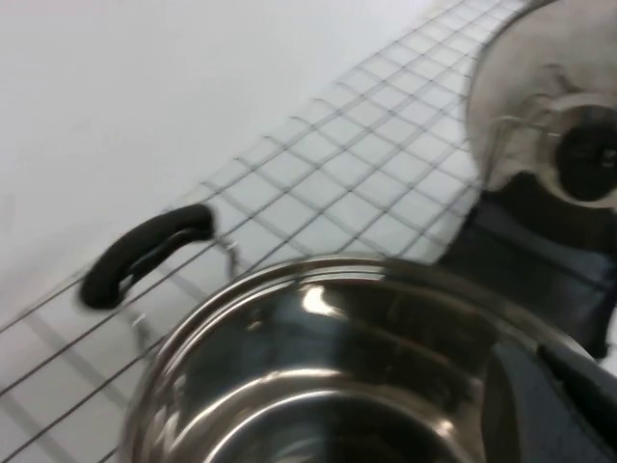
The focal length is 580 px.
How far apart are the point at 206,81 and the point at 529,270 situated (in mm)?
324

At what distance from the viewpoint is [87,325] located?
1.388 ft

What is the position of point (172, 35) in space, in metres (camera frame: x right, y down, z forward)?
(-0.102, -0.147, 0.430)

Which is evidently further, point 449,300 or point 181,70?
point 181,70

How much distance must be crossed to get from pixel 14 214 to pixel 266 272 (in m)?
0.19

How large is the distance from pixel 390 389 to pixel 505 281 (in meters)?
0.20

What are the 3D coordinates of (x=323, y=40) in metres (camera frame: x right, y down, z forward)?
(0.015, -0.214, 0.644)

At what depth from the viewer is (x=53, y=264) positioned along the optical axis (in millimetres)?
453

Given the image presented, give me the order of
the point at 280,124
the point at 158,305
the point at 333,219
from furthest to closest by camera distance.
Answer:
the point at 280,124 → the point at 333,219 → the point at 158,305

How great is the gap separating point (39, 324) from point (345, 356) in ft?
0.75

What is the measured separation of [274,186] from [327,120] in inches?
5.17

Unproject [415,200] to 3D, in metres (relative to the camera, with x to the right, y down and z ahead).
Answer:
(0.103, -0.033, 0.566)

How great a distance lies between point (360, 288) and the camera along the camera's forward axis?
0.32 metres

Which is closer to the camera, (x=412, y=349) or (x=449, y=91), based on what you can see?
(x=412, y=349)

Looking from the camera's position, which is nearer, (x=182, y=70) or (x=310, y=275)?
(x=310, y=275)

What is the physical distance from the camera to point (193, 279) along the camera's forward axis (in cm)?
46.4

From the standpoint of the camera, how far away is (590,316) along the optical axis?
0.48m

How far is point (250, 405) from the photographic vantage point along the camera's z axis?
1.106ft

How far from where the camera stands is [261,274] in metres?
0.30

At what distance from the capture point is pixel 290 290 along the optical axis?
314 millimetres

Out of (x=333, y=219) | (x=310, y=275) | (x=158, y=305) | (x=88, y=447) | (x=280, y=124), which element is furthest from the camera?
(x=280, y=124)

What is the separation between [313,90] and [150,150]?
0.868ft

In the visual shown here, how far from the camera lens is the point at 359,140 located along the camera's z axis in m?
0.62
